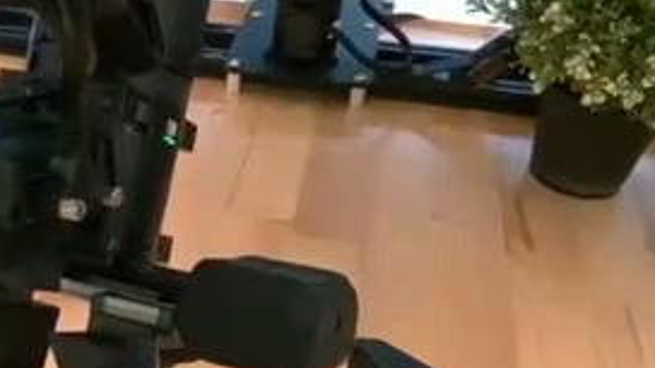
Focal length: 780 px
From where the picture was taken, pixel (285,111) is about 675 mm away.
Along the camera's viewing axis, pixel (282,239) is 531 mm out.
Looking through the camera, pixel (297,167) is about 607 mm away.
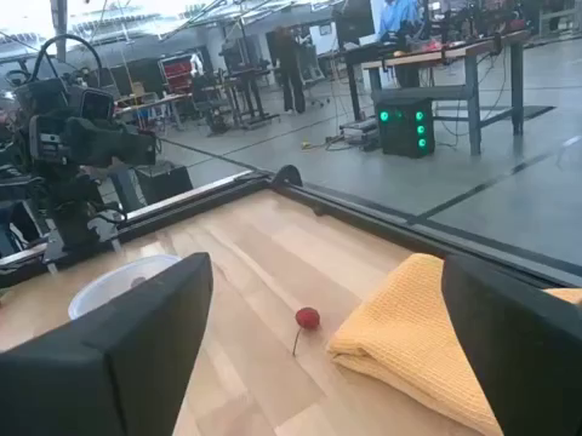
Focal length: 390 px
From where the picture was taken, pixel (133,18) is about 4511 mm away.
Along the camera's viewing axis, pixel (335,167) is 3906 mm out.
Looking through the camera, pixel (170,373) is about 80 mm away.
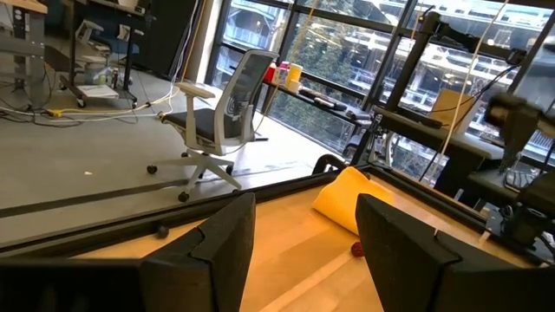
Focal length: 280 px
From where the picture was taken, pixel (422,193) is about 739 mm away.
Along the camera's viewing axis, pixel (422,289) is 66 mm out.
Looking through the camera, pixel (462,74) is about 2885 mm away.
